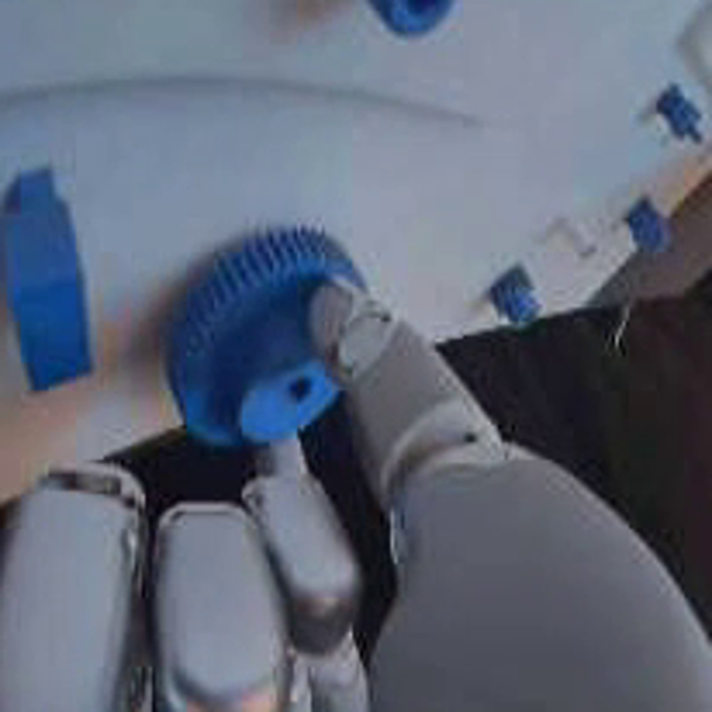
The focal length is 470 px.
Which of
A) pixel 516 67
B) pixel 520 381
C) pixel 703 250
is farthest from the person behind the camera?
pixel 520 381

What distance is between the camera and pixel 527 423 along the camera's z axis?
0.764 metres

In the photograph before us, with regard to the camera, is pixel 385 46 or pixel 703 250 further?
pixel 703 250

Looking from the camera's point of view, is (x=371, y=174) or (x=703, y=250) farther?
(x=703, y=250)

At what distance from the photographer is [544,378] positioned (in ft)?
2.815

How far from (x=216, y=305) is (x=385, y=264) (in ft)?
0.230

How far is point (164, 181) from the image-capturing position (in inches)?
3.80

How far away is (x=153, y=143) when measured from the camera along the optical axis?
88mm

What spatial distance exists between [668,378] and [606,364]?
0.360m

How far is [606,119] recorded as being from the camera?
164mm

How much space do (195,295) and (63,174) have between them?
5.0cm

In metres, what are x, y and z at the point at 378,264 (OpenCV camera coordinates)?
(0.008, -0.026, 0.167)

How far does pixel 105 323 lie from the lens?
4.49 inches

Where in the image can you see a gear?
[257,330]

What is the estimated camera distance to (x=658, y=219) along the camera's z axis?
0.244 m

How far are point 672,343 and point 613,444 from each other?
2.381 ft

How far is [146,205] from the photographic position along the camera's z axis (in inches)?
3.87

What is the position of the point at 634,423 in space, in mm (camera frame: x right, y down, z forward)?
(642, 94, 965)
